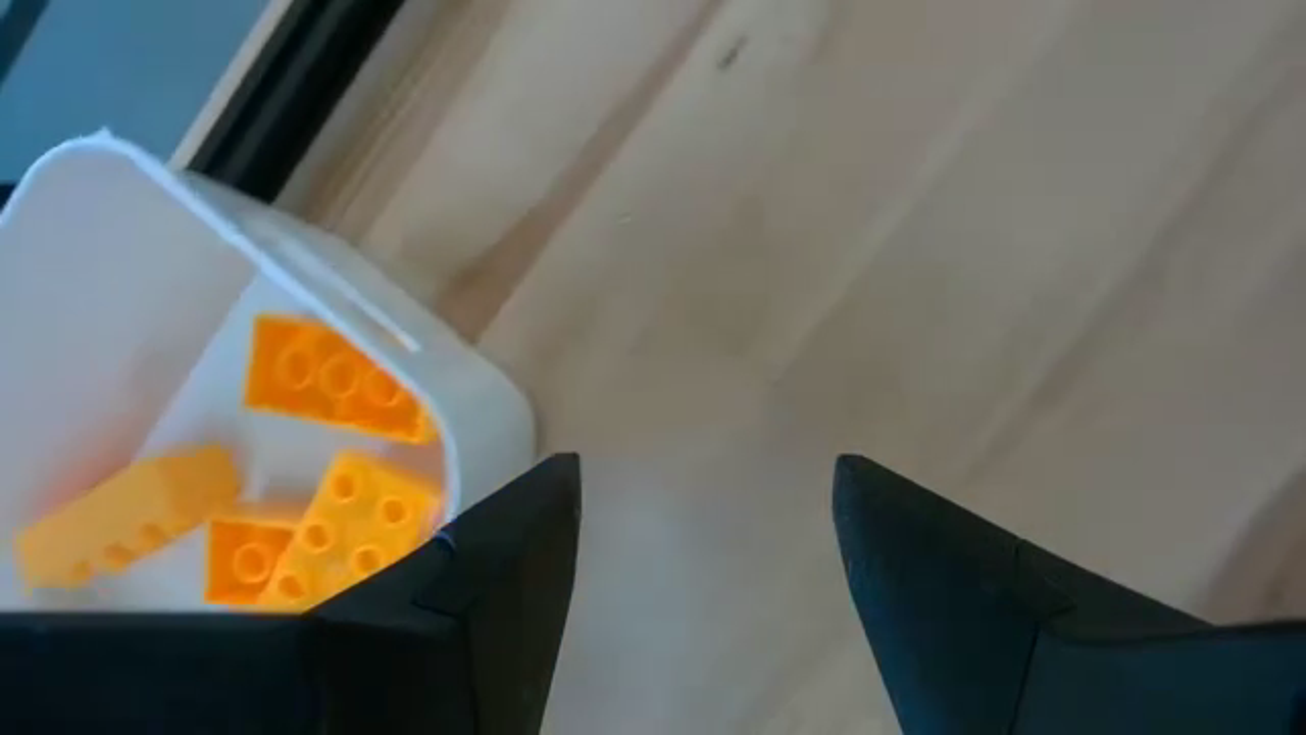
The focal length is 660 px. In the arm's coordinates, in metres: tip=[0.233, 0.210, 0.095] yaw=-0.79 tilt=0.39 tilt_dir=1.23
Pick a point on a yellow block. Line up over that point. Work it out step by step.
Yellow block: at (374, 511)
Spot straight below the gripper: (749, 433)
Gap right in the image ~ -0.108 m
Gap up in the image ~ -0.021 m
Image right, in the arm's axes = (cos(yaw), sin(yaw)) = (cos(-0.79), sin(-0.79)) = (0.704, -0.710)
Image up, in the arm's axes = (-sin(yaw), cos(yaw)) = (0.710, 0.704)
Move = gap right * image right + gap up * image up = -0.108 * (0.704, -0.710) + (-0.021) * (0.710, 0.704) = (-0.091, 0.062) m
Goal = tip + move = (0.233, 0.210) + (-0.091, 0.062) = (0.142, 0.272) m
Length of the move = sqrt((-0.091)**2 + 0.062**2) = 0.110 m
Lined up before moving (within 0.02 m)? 0.110 >= 0.02, so no
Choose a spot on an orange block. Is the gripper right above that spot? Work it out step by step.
Orange block: at (111, 527)
Spot straight below the gripper: (749, 433)
Gap right in the image ~ -0.210 m
Gap up in the image ~ -0.033 m
Image right, in the arm's axes = (cos(yaw), sin(yaw)) = (cos(-0.79), sin(-0.79)) = (0.704, -0.710)
Image up, in the arm's axes = (-sin(yaw), cos(yaw)) = (0.710, 0.704)
Move = gap right * image right + gap up * image up = -0.210 * (0.704, -0.710) + (-0.033) * (0.710, 0.704) = (-0.171, 0.126) m
Goal = tip + move = (0.233, 0.210) + (-0.171, 0.126) = (0.062, 0.336) m
Length of the move = sqrt((-0.171)**2 + 0.126**2) = 0.212 m
Lined up (within 0.02 m)? 0.212 >= 0.02, so no
